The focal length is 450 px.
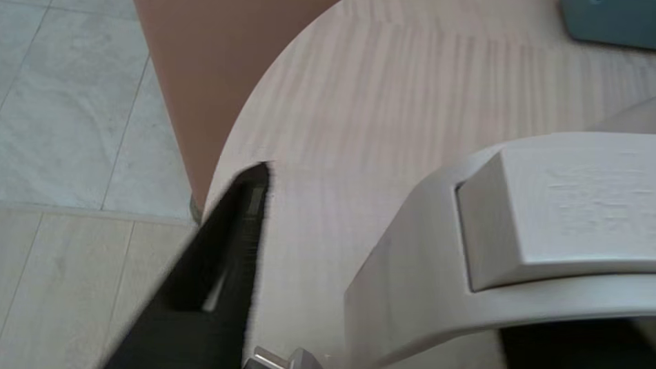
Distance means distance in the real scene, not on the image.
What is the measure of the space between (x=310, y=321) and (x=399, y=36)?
0.725 ft

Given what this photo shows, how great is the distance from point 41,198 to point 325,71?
0.988m

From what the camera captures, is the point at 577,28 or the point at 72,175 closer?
the point at 577,28

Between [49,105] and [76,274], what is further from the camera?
[49,105]

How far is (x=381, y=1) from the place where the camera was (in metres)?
0.355

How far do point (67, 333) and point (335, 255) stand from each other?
2.945 ft

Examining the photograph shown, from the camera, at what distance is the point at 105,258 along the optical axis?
0.994m

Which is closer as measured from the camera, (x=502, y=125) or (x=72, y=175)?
(x=502, y=125)

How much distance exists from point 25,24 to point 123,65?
30.6cm

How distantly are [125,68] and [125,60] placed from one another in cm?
2.9

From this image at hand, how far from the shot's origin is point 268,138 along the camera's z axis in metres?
0.280

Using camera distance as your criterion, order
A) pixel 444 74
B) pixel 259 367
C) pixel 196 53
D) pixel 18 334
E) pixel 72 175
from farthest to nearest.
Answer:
pixel 72 175 → pixel 18 334 → pixel 196 53 → pixel 444 74 → pixel 259 367

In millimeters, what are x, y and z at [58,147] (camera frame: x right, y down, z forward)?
(-654, -89, 1102)

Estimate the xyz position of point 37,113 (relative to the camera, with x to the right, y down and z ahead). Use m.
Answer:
(-0.728, -0.178, 1.138)

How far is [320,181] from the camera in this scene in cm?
27.0

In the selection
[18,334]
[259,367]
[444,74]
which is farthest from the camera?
[18,334]

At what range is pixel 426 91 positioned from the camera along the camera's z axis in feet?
1.041

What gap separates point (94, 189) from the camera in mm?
1065

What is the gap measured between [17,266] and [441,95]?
1015mm

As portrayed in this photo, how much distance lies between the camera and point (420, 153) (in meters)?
0.292

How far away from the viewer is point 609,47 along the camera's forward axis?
374 mm

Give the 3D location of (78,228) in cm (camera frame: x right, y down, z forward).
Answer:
(-56.2, 10.0, 101.8)

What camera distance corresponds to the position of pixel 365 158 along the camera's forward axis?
0.930 feet
